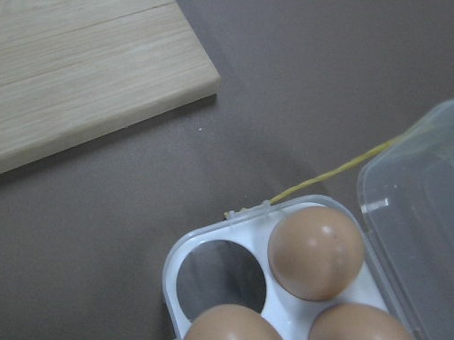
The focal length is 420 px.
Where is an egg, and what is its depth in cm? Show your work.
Position in the image: (314, 245)
Edge pixels: (275, 276), (358, 229)
Apparent size = sqrt((358 - 275)^2 + (276 - 229)^2) = 95 px
Real size ≈ 4.3 cm
Distance = focal length * real size / apparent size = 420 * 4.3 / 95 = 19.0 cm
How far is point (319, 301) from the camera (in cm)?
19.4
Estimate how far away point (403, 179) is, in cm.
19.7
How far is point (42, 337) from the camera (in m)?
0.198
